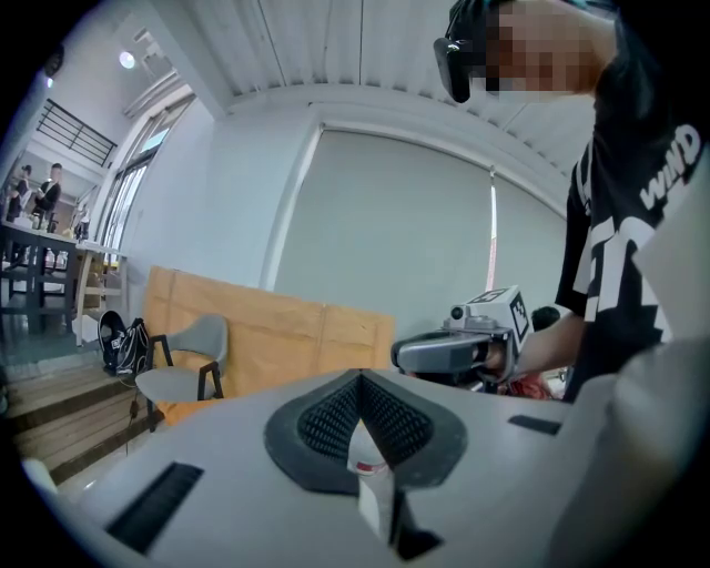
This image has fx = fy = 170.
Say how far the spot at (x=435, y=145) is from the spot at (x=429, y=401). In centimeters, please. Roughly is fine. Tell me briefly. Between the spot at (x=435, y=145) and the spot at (x=429, y=401), the distance is 195 centimeters.
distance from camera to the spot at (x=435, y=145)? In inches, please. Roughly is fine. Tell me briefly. The spot at (x=435, y=145) lies at roughly 49 inches from the camera.
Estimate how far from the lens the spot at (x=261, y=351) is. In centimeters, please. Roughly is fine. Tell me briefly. The camera is separated from the spot at (x=261, y=351) by 90 centimeters.
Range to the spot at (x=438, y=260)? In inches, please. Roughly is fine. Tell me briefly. From where the picture was taken, the spot at (x=438, y=260) is about 49 inches away.
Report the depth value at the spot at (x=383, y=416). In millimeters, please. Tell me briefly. The spot at (x=383, y=416) sits 79 millimeters from the camera.
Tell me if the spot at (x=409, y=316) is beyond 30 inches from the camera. Yes.
